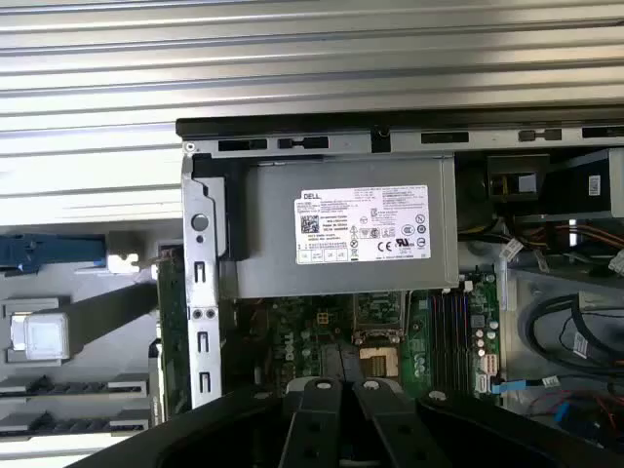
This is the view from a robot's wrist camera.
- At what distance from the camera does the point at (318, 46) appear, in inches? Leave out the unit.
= 14.6
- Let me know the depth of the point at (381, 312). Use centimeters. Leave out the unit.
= 36.6
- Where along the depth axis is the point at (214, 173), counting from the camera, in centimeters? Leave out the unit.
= 20.9
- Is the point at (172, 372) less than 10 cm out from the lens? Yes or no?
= No
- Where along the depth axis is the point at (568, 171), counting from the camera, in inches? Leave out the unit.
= 10.2
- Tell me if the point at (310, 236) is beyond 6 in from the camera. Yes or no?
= Yes
